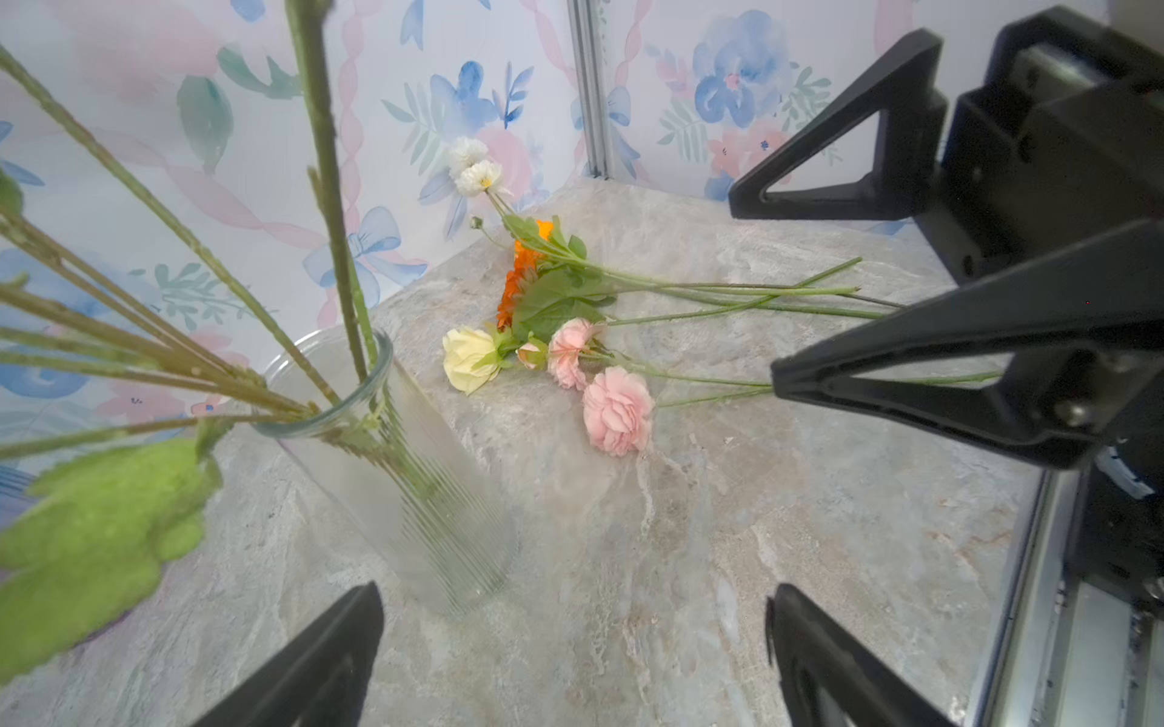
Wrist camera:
1. How broad is the pink bloom at x=616, y=400?
The pink bloom at x=616, y=400 has a width of 5.8cm.
2. how far the pink bloom at x=616, y=400 from the vase at x=377, y=450
The direct distance between the pink bloom at x=616, y=400 and the vase at x=377, y=450 works out to 19.4cm.
3. How far is the vase at x=377, y=450 from where the picture was taken?
Looking through the camera, the vase at x=377, y=450 is about 20.3cm away.
